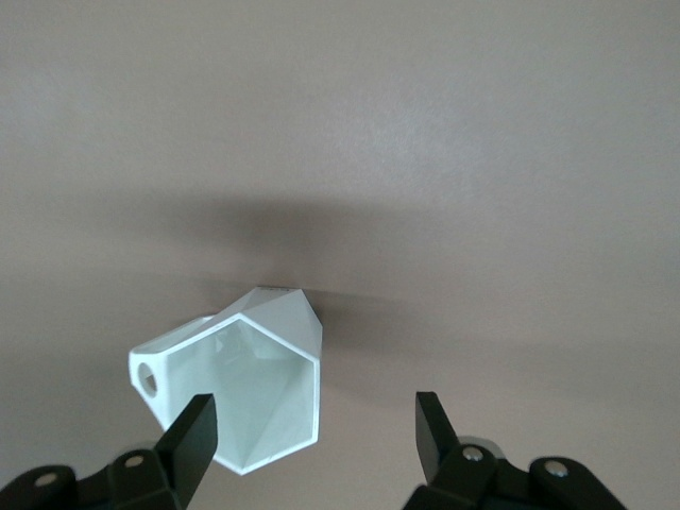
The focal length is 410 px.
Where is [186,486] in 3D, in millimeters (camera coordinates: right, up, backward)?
(-48, -70, -124)

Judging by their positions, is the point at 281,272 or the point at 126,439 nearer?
the point at 281,272

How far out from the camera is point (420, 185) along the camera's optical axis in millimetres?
275

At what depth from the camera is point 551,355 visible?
0.296 m

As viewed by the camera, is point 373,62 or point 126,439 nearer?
point 373,62

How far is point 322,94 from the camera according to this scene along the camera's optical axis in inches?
10.46

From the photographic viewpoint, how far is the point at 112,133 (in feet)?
0.910

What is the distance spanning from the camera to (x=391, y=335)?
298 millimetres

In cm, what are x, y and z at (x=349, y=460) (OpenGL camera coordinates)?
(0.5, -16.0, -32.2)

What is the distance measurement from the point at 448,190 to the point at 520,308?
9.9 cm

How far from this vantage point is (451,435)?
121mm

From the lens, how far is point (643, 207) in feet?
0.889

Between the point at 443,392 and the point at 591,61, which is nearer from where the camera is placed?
the point at 591,61

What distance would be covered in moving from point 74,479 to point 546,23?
1.034 feet

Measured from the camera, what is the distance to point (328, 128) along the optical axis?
0.270 metres

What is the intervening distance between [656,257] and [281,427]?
27.0 cm

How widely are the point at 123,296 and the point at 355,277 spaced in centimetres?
17.2
